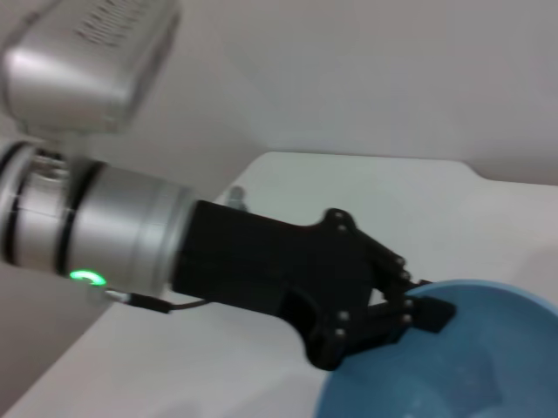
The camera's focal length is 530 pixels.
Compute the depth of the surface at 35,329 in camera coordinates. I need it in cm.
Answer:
I'd say 83.8 centimeters.
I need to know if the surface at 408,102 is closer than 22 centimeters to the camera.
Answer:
Nope.
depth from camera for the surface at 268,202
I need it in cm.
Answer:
About 68.5 centimeters from the camera.
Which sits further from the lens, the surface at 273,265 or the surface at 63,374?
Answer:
The surface at 63,374 is the farther one.
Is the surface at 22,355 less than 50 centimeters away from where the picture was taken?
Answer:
Nope.
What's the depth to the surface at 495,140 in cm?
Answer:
Approximately 48.3 centimeters.
